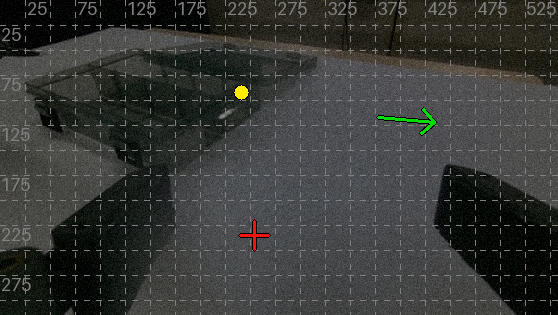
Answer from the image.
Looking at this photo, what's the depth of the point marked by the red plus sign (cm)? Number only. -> 17.5
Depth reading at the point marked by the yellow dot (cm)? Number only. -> 26.2
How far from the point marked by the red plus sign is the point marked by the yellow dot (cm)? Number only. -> 14.0
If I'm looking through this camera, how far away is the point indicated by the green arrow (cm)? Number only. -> 26.9
